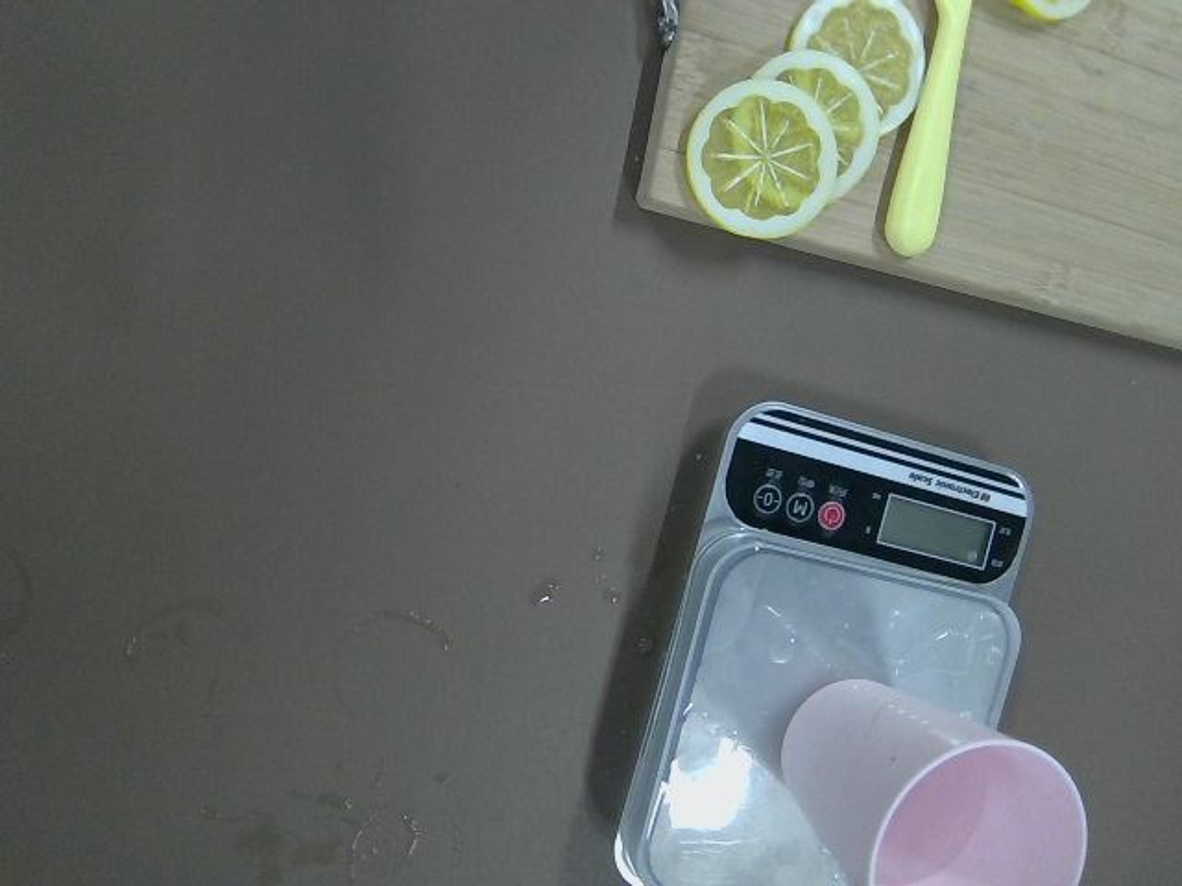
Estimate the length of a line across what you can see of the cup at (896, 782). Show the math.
True size ≈ 9.6 cm
Edges: (785, 782), (1072, 782)
Size in pixels = 1072 − 785 = 287 px
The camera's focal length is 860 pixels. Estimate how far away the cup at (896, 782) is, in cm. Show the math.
Distance = focal length × true size ÷ size in pixels = 860 × 9.6 ÷ 287 = 28.8 cm
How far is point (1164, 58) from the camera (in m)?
0.369
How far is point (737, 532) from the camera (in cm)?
33.8
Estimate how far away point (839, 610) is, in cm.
33.5
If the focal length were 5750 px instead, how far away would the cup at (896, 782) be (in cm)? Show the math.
Distance = focal length × true size ÷ size in pixels = 5750 × 9.6 ÷ 287 = 192.3 cm
